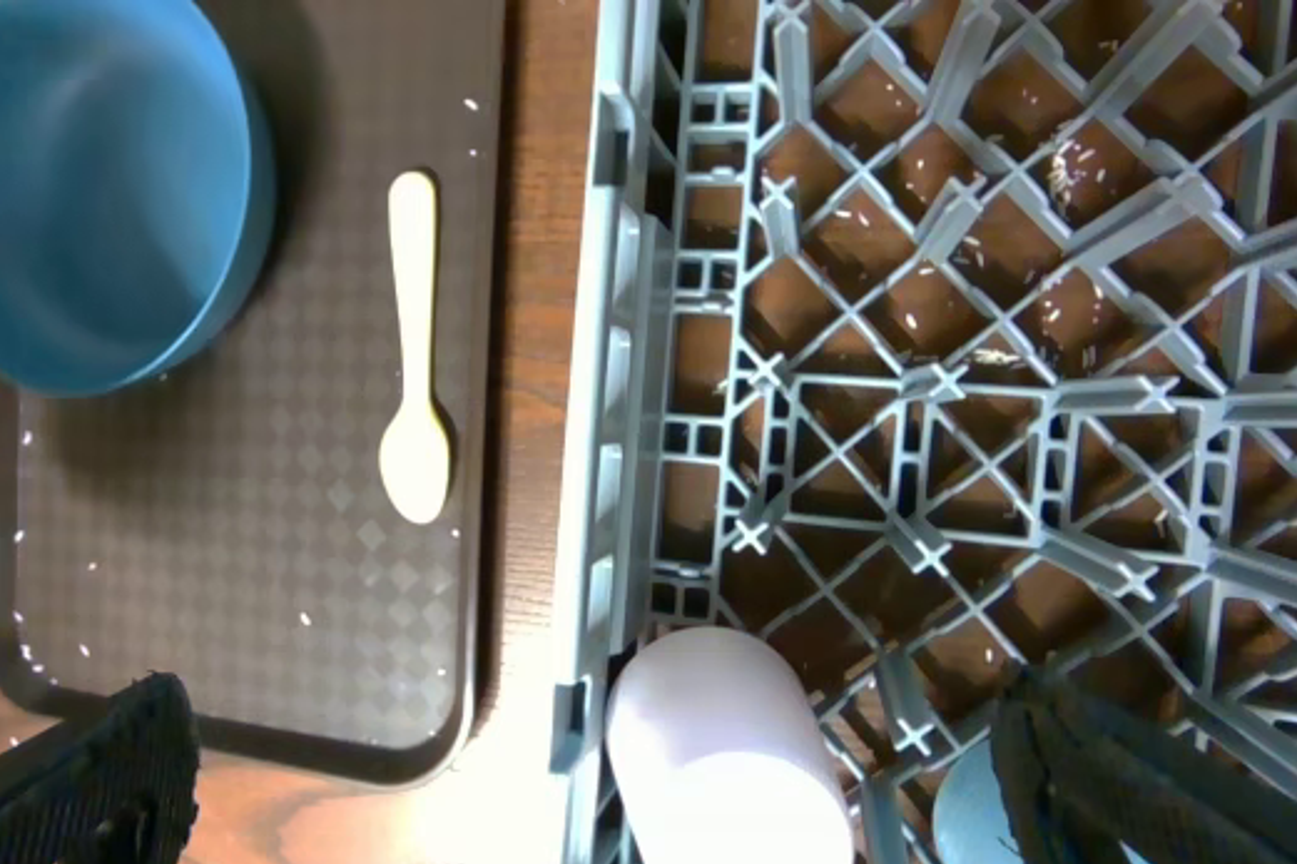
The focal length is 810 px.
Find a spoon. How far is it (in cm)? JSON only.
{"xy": [416, 451], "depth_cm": 37.3}
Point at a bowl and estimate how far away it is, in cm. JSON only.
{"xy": [95, 163], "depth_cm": 42.5}
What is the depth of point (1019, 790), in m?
0.091
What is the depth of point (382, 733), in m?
0.389
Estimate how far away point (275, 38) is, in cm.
39.5
